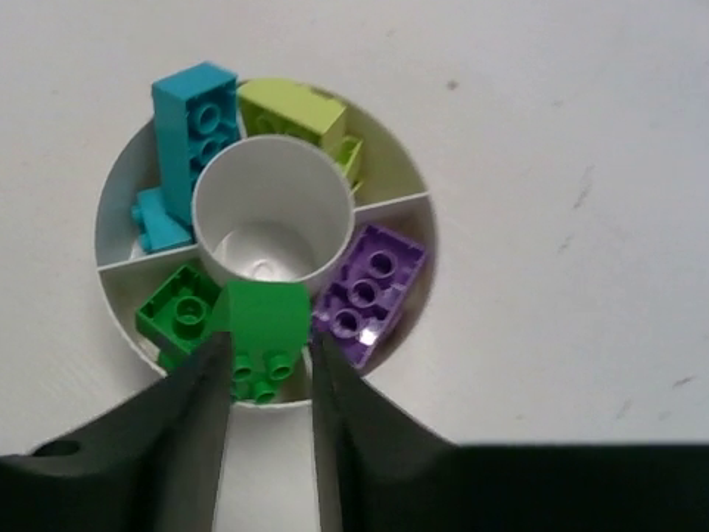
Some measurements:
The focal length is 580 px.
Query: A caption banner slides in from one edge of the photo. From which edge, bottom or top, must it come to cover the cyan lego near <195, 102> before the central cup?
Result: top
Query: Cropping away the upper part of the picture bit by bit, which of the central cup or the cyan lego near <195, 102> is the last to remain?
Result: the central cup
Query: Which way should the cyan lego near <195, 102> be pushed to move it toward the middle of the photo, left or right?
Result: right
